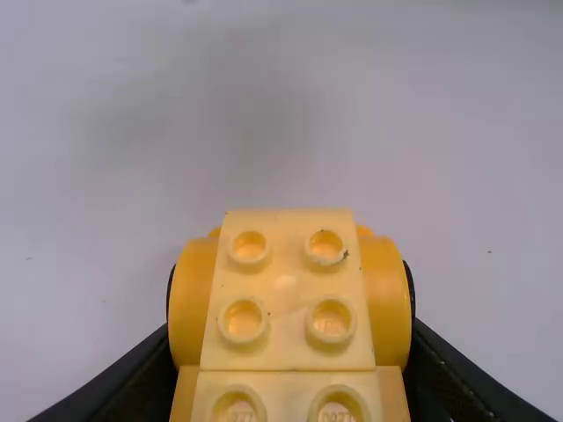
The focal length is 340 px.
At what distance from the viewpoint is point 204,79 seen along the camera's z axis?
0.631ft

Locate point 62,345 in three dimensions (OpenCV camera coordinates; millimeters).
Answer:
(-68, 39, 101)

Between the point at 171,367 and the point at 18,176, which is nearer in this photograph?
the point at 171,367

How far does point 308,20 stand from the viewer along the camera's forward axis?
0.238m

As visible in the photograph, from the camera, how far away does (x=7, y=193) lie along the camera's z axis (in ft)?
0.459

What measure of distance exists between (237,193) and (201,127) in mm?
48

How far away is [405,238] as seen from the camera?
0.404ft

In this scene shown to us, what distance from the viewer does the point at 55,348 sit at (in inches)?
3.97

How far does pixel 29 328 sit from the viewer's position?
10.5 cm

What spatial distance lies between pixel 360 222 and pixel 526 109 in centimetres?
11.6

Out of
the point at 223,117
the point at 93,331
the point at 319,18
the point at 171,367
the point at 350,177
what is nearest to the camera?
the point at 171,367

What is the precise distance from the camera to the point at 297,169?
0.146 m

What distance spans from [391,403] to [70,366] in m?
0.089

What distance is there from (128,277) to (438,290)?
103 millimetres

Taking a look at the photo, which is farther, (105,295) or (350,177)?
(350,177)

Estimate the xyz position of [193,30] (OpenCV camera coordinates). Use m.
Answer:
(-0.065, -0.125, 0.232)

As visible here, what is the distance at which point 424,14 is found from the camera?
241 millimetres
